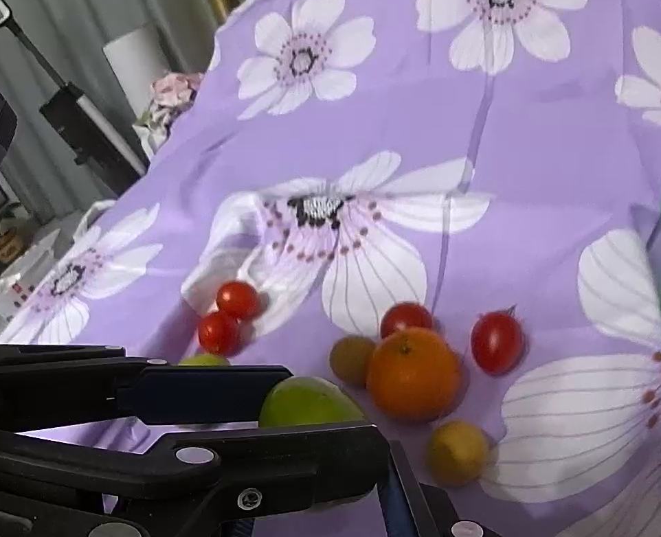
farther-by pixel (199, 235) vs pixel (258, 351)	136 millimeters
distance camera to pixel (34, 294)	425 millimeters
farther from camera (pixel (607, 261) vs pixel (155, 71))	Pixel (155, 71)
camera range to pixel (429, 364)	169 millimeters
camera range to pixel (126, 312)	328 millimeters
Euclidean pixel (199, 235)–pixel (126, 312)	100 millimeters
